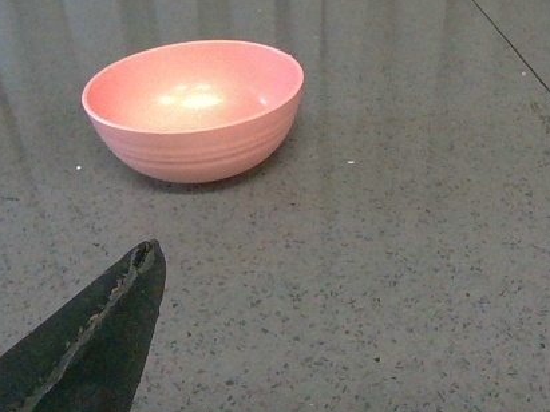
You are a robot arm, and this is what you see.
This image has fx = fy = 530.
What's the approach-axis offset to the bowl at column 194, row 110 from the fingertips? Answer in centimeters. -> Something like 27.1 centimeters.
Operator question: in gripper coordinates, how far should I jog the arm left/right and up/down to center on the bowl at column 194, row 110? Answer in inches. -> It's 4.0 inches to the left and 4.4 inches down.
